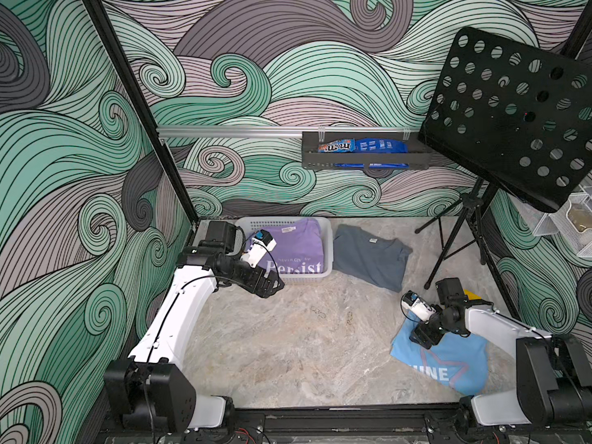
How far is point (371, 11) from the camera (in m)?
0.745
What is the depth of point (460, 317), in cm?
66.9
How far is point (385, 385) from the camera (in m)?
0.822
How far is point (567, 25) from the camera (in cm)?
77.5
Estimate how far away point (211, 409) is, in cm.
59.7
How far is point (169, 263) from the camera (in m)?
1.094
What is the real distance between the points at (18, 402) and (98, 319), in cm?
22.0
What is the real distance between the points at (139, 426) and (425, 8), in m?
1.049
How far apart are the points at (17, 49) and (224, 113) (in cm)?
47.6
